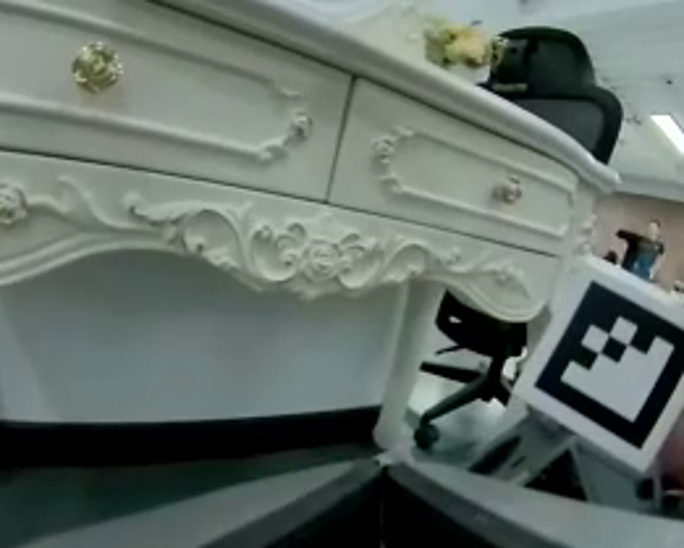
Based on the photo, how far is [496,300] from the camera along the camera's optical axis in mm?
474

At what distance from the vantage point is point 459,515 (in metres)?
0.075

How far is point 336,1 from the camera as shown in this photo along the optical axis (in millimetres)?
681

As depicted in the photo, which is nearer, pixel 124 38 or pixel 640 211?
pixel 124 38

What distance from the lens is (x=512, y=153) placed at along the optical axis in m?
0.418

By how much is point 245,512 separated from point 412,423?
1135 mm

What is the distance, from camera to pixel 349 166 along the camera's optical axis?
35.9 centimetres

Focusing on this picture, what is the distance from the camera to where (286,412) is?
0.901m

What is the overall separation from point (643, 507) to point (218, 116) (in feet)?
1.145

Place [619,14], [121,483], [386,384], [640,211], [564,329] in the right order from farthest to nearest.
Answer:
[640,211] > [619,14] > [386,384] > [121,483] > [564,329]

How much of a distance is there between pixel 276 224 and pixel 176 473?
0.690 metres

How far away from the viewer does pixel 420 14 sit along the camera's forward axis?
2.448ft

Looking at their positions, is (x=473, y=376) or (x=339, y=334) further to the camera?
(x=473, y=376)

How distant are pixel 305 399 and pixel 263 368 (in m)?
0.143

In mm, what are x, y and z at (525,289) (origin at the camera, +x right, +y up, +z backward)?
(241, -22, -484)

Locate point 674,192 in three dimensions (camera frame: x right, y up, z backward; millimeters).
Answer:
(4881, 1209, -4575)

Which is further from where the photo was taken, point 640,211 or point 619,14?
point 640,211

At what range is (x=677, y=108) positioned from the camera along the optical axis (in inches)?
125.39

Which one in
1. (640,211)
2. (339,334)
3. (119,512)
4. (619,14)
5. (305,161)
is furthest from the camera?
(640,211)

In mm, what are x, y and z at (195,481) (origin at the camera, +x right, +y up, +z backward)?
(-311, -428, -757)

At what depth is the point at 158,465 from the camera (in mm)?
766

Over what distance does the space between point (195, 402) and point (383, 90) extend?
2.344ft

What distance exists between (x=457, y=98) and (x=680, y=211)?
6609 mm
